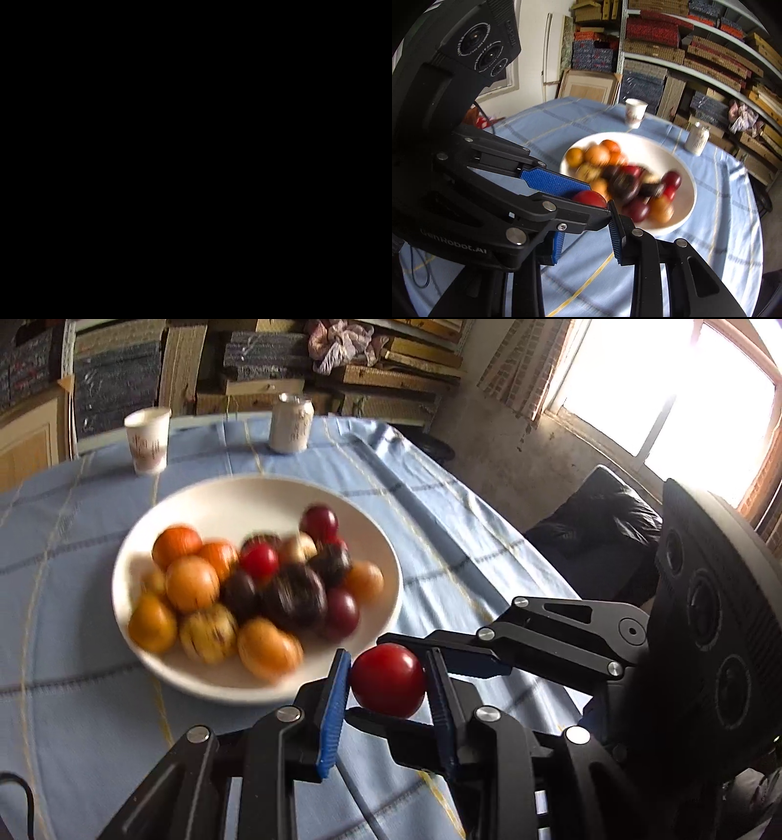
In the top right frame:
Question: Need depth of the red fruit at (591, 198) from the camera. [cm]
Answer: 10.9 cm

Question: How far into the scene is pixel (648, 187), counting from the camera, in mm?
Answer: 195 mm

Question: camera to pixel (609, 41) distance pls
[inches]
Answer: 47.2 in

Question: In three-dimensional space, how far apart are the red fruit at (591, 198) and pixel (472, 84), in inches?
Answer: 4.5 in

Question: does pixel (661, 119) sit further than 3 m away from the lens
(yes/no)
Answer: no

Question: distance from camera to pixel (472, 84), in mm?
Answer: 62 mm

